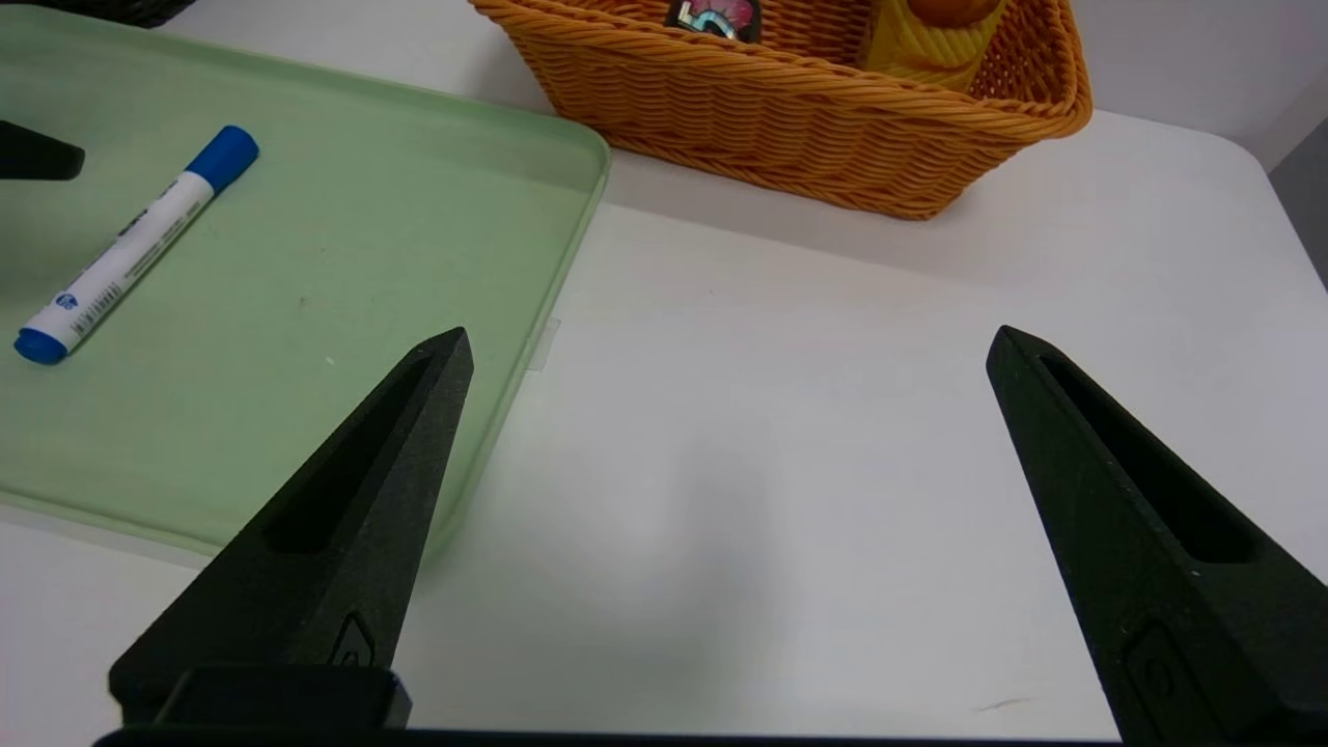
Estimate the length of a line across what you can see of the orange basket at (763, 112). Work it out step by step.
True span ≈ 25.9 cm
Edges: (556, 109), (1091, 109)
Span in pixels = 1091 - 556 = 535 px
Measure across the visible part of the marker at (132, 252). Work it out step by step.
True span ≈ 14.2 cm
Edges: (28, 358), (250, 135)
Span in pixels = √((250 - 28)² + (358 - 135)²) = 315 px
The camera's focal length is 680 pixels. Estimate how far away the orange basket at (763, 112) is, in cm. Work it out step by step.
Distance from the camera = focal length × true span / span in pixels = 680 × 25.9 / 535 = 32.9 cm
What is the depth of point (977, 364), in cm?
31.6
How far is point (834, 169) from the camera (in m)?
0.35
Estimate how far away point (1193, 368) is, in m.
0.33
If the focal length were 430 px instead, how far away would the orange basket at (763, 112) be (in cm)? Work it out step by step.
Distance from the camera = focal length × true span / span in pixels = 430 × 25.9 / 535 = 20.8 cm
